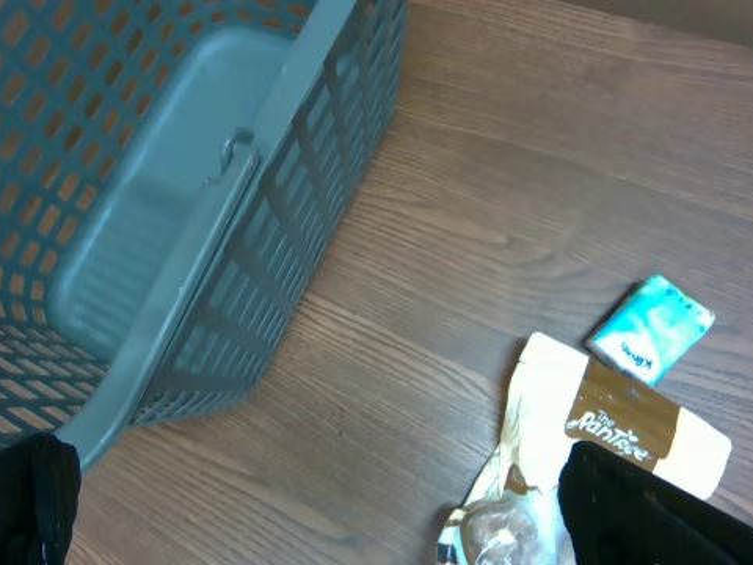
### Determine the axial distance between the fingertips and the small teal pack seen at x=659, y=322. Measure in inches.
10.1 in

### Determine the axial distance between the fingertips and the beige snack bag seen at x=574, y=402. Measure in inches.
8.4 in

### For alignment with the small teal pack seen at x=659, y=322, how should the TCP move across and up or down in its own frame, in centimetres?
Right: 25.8 cm / down: 12.0 cm

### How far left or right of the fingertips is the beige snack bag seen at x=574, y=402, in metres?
Right: 0.185 m

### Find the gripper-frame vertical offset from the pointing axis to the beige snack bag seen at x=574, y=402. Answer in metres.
Down: 0.161 m

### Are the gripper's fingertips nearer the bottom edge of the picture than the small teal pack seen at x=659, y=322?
Yes

